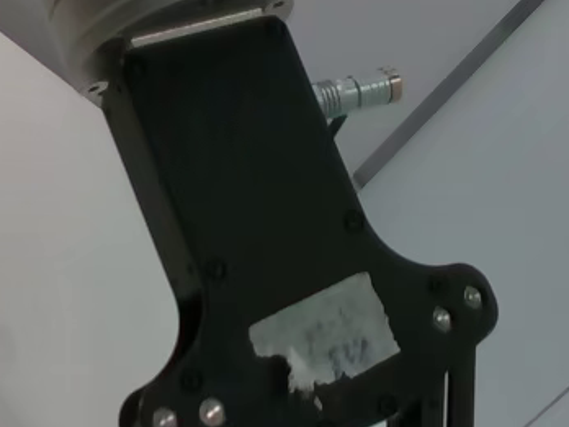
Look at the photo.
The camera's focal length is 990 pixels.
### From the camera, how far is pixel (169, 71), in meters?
Around 0.151 meters

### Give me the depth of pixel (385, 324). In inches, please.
Around 5.8 inches

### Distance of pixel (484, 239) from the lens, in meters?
Around 0.642 meters

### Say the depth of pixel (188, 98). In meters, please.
Around 0.150 meters

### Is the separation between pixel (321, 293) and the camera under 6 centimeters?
No

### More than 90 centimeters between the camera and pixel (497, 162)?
No

